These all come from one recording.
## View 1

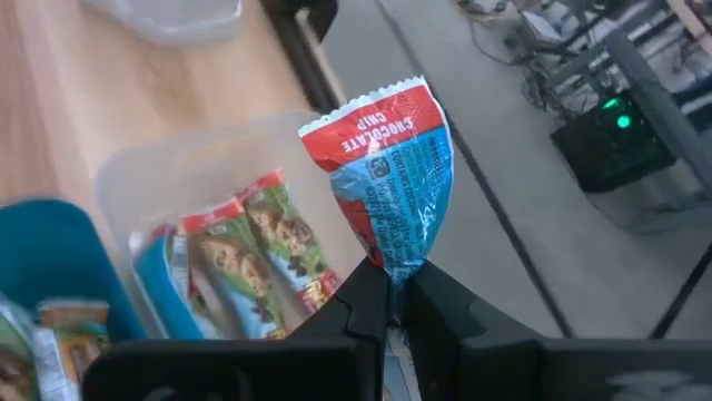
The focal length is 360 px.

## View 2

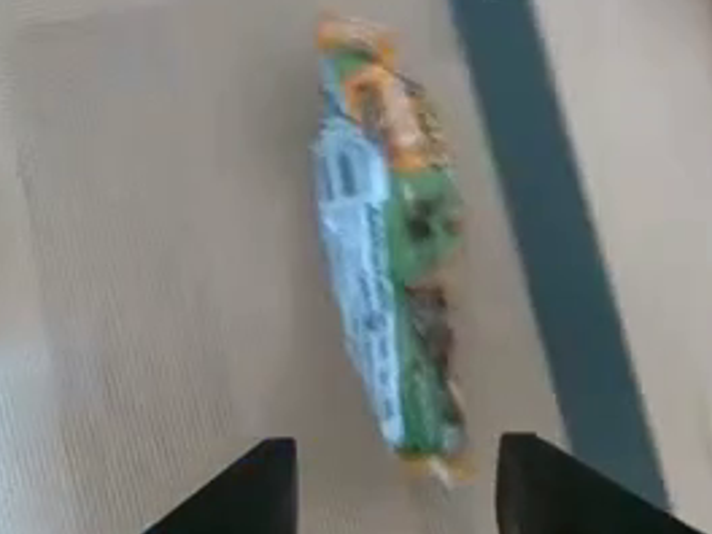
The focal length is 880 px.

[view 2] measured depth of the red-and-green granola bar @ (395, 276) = 0.233 metres
